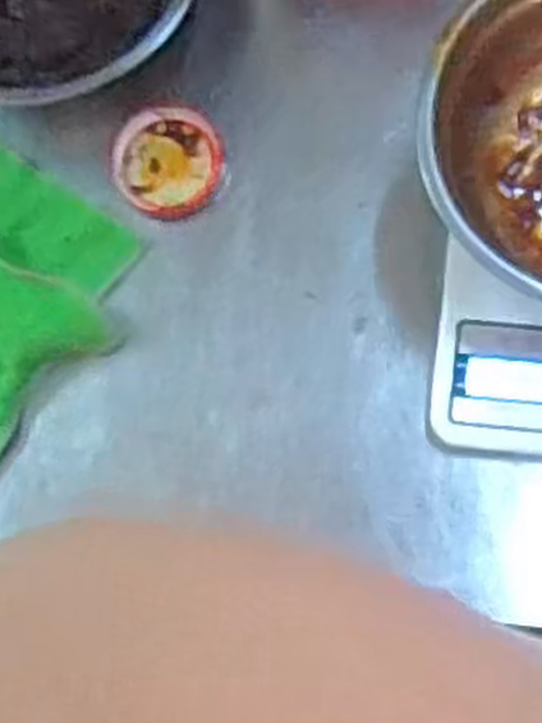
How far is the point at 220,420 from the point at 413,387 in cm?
10.9

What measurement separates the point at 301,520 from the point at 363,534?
0.117 ft

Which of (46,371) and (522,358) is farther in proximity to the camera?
(46,371)

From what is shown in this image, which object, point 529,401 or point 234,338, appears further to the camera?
point 234,338

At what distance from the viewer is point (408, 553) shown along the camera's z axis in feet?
1.704

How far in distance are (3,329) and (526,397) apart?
0.288 metres

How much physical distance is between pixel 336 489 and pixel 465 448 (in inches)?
2.92

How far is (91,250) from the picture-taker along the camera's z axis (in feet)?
1.919

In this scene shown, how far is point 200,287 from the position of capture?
574 millimetres

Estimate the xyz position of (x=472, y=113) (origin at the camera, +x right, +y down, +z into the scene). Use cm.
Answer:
(10.3, -12.5, 51.8)

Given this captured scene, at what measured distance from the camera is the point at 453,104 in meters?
0.500

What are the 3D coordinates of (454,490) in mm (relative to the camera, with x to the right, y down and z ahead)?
(98, 69, 520)

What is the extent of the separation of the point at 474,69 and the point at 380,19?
158 mm

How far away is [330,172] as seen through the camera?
0.583 metres

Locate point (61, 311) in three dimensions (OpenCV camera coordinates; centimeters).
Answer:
(-11.4, -2.5, 57.5)

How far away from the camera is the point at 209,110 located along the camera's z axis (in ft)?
2.015

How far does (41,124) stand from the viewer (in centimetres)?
61.9

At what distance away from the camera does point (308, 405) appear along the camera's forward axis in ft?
1.811

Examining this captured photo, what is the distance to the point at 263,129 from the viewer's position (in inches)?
23.83

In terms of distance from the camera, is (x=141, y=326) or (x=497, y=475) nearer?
(x=497, y=475)

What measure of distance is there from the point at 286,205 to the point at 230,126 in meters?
0.064
